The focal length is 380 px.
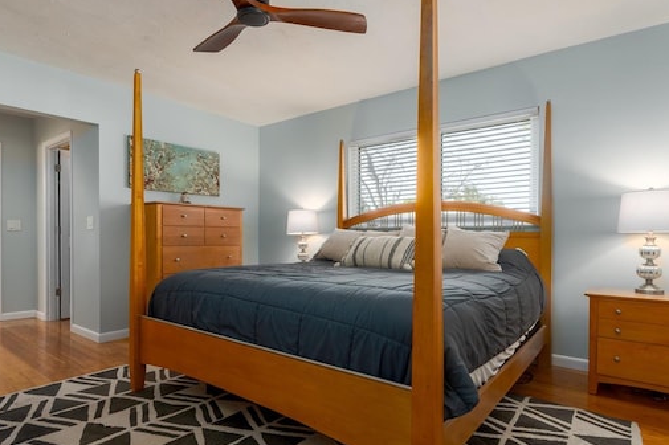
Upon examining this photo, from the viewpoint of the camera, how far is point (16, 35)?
9.22 ft

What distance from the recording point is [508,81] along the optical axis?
3.13 meters

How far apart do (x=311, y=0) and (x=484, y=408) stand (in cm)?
237

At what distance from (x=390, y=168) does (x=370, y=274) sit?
5.81ft

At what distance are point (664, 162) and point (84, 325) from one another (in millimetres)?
5050

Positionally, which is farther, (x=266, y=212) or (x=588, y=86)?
(x=266, y=212)

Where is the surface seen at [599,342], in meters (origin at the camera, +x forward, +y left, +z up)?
(2.30, -1.62, -0.73)

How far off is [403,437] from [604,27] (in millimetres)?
2906

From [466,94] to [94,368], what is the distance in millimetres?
3687

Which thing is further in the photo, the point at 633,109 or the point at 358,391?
the point at 633,109

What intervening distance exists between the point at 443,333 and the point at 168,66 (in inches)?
127

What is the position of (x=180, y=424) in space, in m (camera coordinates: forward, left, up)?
(1.97, 0.78, -1.02)

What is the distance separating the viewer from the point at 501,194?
3.21m

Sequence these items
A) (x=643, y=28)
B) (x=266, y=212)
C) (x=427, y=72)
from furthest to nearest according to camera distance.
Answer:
(x=266, y=212), (x=643, y=28), (x=427, y=72)

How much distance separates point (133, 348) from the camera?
238cm

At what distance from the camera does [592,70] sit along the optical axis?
274 centimetres

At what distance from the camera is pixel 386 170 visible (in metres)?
3.94

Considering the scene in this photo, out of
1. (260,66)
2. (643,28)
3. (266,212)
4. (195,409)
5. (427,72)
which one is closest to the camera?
(427,72)

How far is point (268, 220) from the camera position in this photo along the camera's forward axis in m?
4.95

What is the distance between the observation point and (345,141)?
13.9 ft

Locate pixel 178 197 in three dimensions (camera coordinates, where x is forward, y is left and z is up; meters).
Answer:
(4.23, 1.69, 0.27)

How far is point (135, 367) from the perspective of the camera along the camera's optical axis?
240 centimetres
